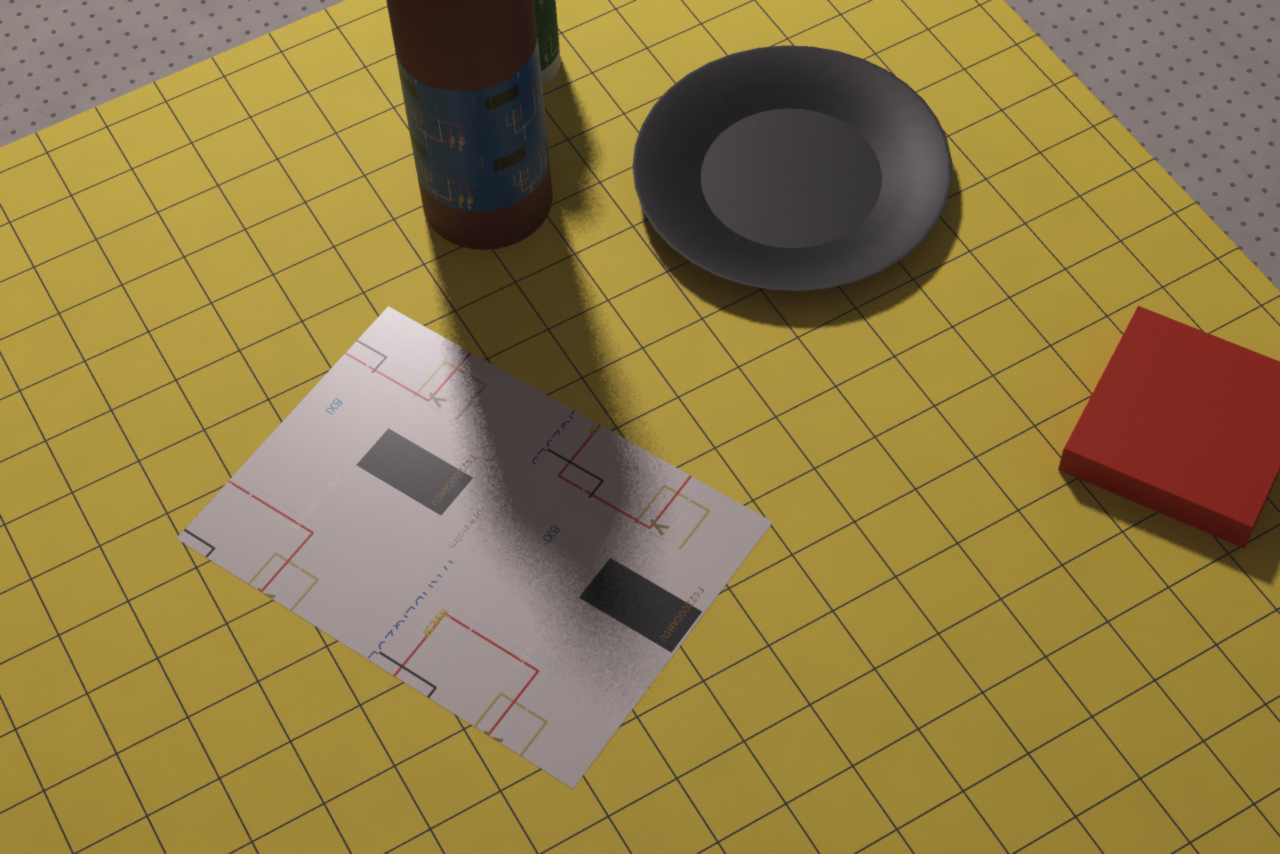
**From this vantage point, how far off is the box located at <1183, 427>?**
It's about 1.31 m away.

**How far from the camera would you say the plate located at <792, 168> is?**
1.46 m or so.

**Which is farther out, pixel <1157, 519> or pixel <1276, 281>?**
The more distant is pixel <1276, 281>.

